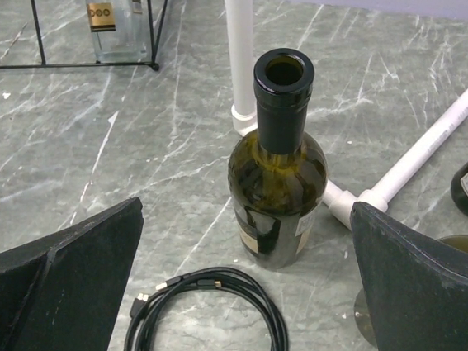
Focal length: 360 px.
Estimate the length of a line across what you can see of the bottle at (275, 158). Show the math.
Physical size ~ 6.7 cm
Opposite edges: (228, 165), (322, 153)
Size in the image = sqrt((322 - 228)**2 + (165 - 153)**2) = 95 px
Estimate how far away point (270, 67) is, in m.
0.176
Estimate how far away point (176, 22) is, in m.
0.599
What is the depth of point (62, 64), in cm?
55.9
